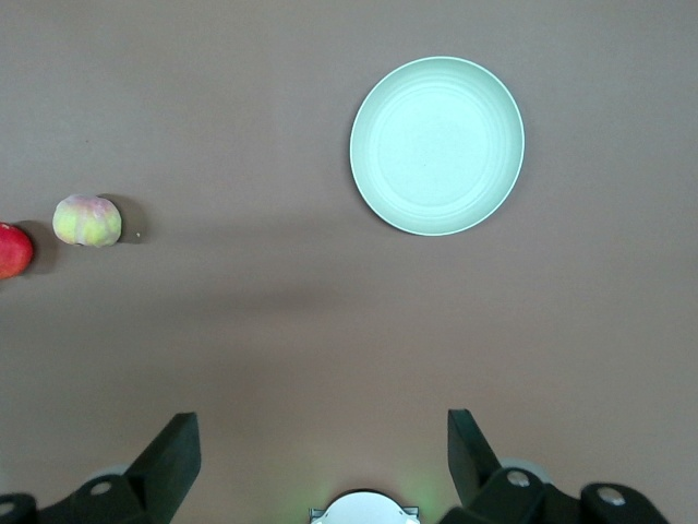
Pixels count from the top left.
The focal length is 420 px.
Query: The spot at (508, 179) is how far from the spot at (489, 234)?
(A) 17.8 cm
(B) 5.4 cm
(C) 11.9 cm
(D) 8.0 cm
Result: (D) 8.0 cm
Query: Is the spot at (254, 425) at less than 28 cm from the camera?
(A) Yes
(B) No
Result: (B) No
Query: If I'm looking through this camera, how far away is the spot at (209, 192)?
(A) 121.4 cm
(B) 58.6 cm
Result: (B) 58.6 cm
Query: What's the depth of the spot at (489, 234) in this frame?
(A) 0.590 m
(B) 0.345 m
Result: (A) 0.590 m
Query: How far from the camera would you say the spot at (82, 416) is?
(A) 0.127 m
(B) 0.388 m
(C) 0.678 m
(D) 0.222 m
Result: (C) 0.678 m
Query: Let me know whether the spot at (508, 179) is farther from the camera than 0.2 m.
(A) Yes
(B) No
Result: (A) Yes
